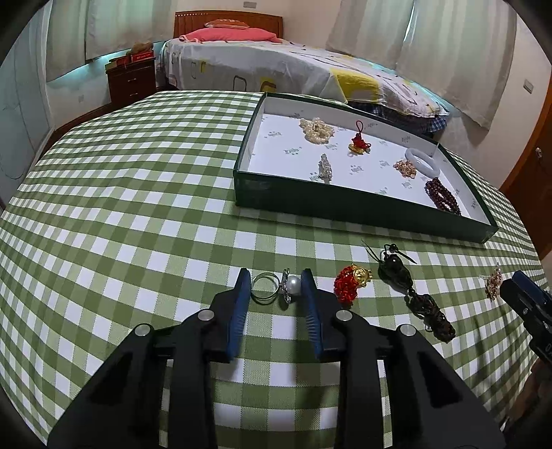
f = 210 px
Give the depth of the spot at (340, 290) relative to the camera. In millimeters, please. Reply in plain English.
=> The spot at (340, 290) lies at roughly 125 millimeters from the camera.
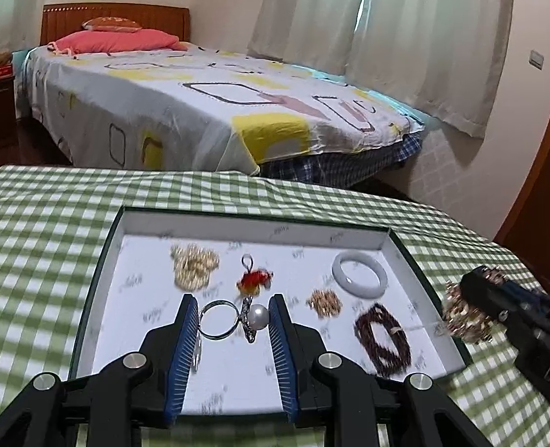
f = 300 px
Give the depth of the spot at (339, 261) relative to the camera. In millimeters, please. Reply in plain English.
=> The spot at (339, 261) lies at roughly 338 millimeters from the camera.
